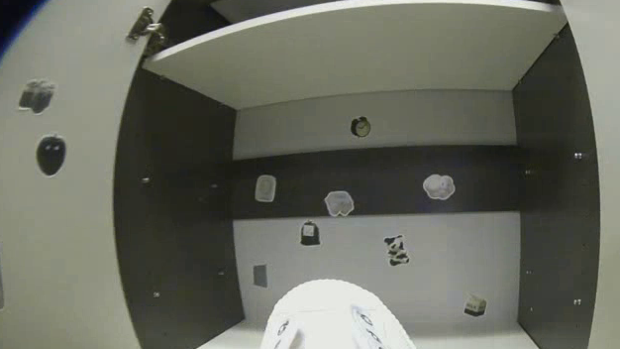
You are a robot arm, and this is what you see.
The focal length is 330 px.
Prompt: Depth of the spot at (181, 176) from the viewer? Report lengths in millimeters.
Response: 467 millimeters

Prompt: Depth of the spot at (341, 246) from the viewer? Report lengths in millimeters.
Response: 520 millimeters

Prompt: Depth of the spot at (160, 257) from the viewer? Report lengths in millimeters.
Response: 401 millimeters

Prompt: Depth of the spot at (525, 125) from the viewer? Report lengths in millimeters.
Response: 393 millimeters

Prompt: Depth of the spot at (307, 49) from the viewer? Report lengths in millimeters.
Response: 388 millimeters

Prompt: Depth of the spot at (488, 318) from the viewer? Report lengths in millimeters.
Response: 416 millimeters

